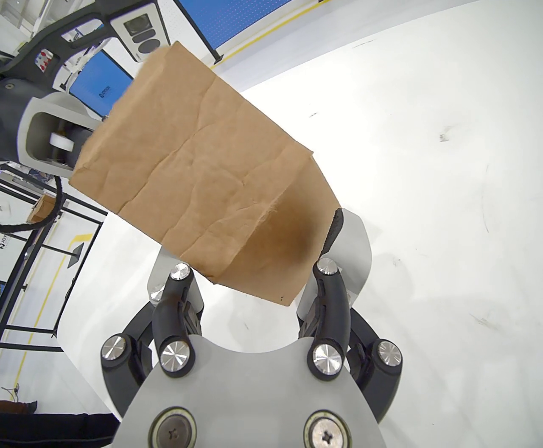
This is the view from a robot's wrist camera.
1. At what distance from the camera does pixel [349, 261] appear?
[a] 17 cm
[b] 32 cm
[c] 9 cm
c
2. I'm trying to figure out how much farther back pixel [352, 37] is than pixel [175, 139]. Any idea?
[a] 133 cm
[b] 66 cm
a
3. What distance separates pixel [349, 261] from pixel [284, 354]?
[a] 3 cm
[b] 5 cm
b
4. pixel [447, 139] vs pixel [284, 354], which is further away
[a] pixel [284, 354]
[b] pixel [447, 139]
b
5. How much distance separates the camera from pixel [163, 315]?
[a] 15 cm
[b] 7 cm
b
